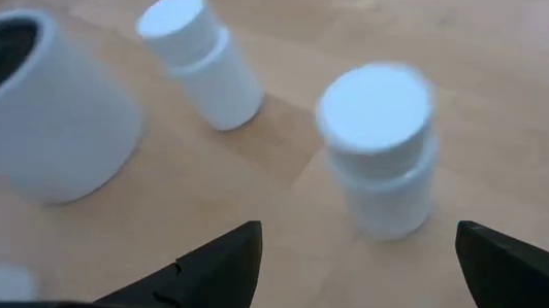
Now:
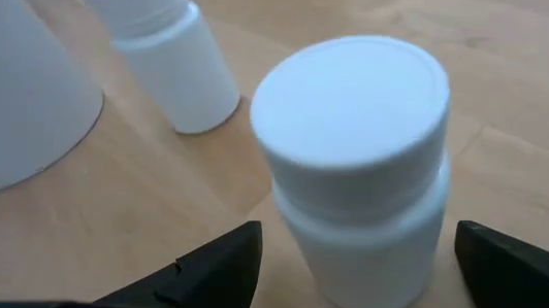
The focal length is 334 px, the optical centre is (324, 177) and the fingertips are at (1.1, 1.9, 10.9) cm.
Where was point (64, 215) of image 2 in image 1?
[144, 206]
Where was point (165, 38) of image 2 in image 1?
[208, 64]
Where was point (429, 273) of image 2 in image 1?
[429, 208]
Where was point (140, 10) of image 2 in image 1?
[188, 47]
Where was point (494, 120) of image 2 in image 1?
[463, 88]
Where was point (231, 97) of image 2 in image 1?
[257, 96]
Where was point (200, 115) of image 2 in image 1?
[233, 115]
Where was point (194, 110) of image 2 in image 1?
[228, 112]
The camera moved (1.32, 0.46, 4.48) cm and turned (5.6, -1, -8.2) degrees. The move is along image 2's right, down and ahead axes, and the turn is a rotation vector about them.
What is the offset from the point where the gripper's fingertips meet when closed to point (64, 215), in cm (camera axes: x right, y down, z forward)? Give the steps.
In image 1: (144, 206)
Lens distortion: small
Corrected for the turn = (144, 206) rotated by (-5.6, 1, 8.2) degrees = (145, 213)
Shift in x = 145 - 64 = 81 px
Pixels from centre = 145 - 324 = -179 px
Depth = (focal length * move right - pixels from centre * move ahead) / shift = (334 * 1.32 - (-179) * 4.48) / 81 = (440.88 - (-801.92)) / 81 = 1242.8 / 81 = 15.3 cm
Right of the camera: about -12.1 cm
Down from the camera: about 1.8 cm
Offset = (right, down, depth) - fingertips = (-12.1, 1.8, 15.3) - (1.1, 1.9, 10.9) = (-13.2, -0.1, 4.4) cm
Would closing now pinch that exact spot? no
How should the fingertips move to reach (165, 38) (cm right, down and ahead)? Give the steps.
In image 1: (208, 64)
Lens distortion: small
Corrected for the turn = (208, 64) rotated by (-5.6, 1, 8.2) degrees = (232, 85)
Shift in x = 232 - 165 = 67 px
Pixels from centre = 232 - 324 = -92 px
Depth = (focal length * move right - pixels from centre * move ahead) / shift = (334 * 1.32 - (-92) * 4.48) / 67 = (440.88 - (-412.16)) / 67 = 853.04 / 67 = 12.7 cm
Right of the camera = (x - centre x) * depth / focal length = (165 - 324) * 12.7 / 334 = -6.0 cm
Down from the camera = (y - centre y) * depth / focal length = (38 - 177) * 12.7 / 334 = -5.3 cm
Offset = (right, down, depth) - fingertips = (-6.0, -5.3, 12.7) - (1.1, 1.9, 10.9) = (-7.1, -7.2, 1.8) cm
Would closing now pinch that exact spot? no
